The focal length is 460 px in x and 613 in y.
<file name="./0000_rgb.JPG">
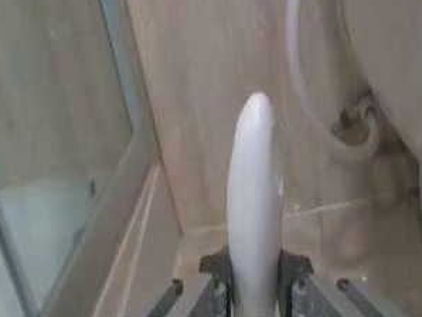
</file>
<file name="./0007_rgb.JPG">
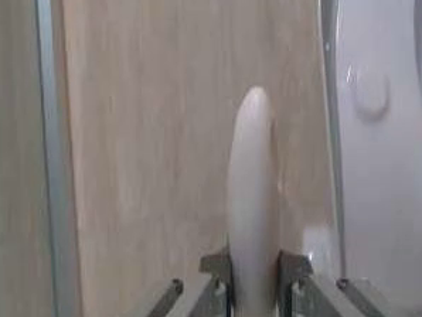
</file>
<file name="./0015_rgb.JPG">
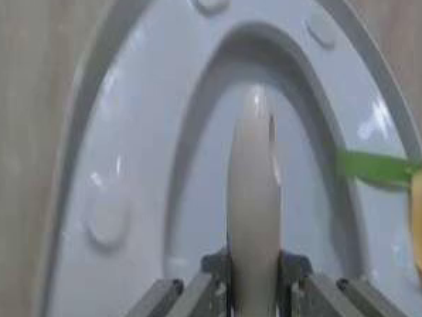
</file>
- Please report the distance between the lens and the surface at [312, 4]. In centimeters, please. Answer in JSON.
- {"value_cm": 51.3}
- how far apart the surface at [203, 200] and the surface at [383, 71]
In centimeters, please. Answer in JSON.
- {"value_cm": 24.0}
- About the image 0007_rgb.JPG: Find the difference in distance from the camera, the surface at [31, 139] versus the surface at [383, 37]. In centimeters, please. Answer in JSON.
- {"value_cm": 30.3}
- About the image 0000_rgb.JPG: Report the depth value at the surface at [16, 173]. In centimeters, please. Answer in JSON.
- {"value_cm": 41.2}
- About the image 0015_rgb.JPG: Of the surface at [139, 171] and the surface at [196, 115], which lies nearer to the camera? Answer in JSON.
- {"value": "surface at [139, 171]"}
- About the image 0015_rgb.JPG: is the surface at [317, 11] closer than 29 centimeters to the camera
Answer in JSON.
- {"value": false}
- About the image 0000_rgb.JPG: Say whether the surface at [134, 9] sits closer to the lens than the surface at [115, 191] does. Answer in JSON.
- {"value": false}
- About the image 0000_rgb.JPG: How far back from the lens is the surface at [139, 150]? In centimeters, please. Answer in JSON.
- {"value_cm": 68.3}
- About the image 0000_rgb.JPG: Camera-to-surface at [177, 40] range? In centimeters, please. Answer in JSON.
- {"value_cm": 72.2}
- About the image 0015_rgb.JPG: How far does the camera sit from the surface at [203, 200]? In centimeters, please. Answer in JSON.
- {"value_cm": 47.0}
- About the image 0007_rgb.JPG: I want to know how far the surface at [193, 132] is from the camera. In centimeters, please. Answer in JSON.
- {"value_cm": 78.2}
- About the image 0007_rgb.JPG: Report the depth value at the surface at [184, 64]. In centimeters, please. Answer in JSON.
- {"value_cm": 78.6}
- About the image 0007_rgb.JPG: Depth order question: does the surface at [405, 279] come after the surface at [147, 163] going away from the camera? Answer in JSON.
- {"value": false}
